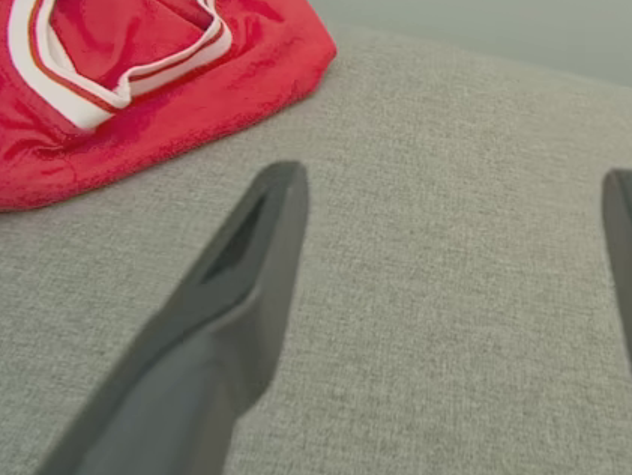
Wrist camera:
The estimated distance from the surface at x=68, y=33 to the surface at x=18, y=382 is 17 cm.
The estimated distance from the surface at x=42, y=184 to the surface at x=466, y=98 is 21 cm.
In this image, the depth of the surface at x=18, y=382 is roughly 23 cm.
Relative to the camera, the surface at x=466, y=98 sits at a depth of 38 cm.
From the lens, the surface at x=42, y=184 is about 28 cm away.
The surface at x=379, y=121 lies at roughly 35 cm from the camera.
